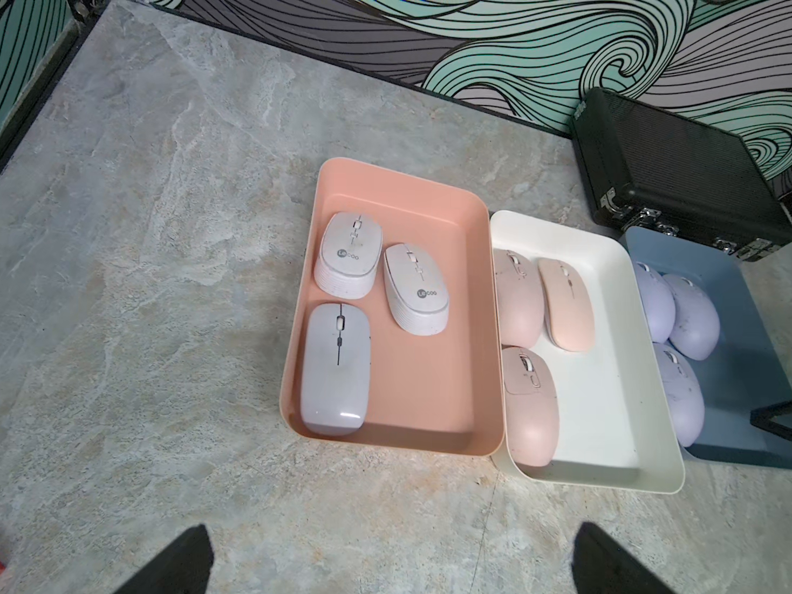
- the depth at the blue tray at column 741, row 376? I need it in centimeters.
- Approx. 44.5 centimeters.
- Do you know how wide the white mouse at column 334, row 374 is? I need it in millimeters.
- Approx. 55 millimeters.
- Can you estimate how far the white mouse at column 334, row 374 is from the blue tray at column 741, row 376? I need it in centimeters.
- Approx. 50.0 centimeters.
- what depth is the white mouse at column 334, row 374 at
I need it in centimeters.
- Approx. 29.7 centimeters.
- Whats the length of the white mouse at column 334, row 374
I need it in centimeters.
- Approx. 10.7 centimeters.
